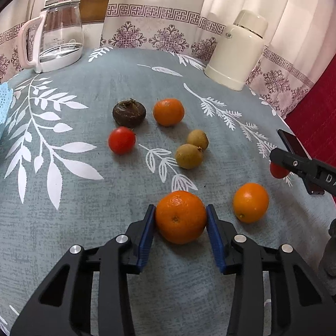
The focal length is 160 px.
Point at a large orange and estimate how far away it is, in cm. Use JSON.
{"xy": [180, 217], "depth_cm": 10.2}
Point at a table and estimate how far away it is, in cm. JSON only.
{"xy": [103, 186], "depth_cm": 13.0}
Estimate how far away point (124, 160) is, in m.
0.15
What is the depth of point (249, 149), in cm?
22.4
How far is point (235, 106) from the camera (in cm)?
30.6
